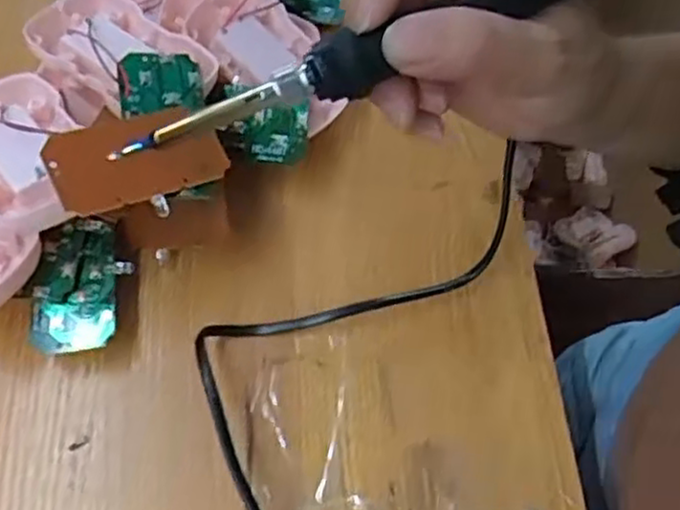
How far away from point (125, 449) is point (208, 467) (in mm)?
38

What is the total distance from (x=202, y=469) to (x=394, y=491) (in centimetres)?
8.3

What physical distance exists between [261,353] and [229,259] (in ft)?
0.169

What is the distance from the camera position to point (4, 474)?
0.313 metres

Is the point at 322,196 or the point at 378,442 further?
the point at 322,196

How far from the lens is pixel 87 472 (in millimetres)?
311

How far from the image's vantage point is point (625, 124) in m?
0.292

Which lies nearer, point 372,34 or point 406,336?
point 372,34

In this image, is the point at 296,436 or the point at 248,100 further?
the point at 296,436

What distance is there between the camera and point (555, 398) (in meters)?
0.336

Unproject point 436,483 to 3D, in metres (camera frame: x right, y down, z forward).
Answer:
(0.041, 0.098, 0.317)

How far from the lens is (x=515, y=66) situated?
227 mm

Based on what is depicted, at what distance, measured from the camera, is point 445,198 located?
38.5 cm

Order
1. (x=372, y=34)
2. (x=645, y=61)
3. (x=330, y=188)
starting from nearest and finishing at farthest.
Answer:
(x=372, y=34) < (x=645, y=61) < (x=330, y=188)

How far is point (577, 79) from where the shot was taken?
24.0 cm

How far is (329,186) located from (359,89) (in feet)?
0.463

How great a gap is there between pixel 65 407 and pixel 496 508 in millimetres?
193

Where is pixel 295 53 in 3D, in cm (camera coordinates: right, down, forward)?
(-2.4, -10.8, 38.1)

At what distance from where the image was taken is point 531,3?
0.239 m

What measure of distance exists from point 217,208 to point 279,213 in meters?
0.045

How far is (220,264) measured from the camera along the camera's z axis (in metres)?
0.358

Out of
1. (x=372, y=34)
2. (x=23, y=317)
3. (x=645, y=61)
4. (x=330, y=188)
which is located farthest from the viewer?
(x=330, y=188)

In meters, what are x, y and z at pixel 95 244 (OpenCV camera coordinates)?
(-0.116, -0.005, 0.338)
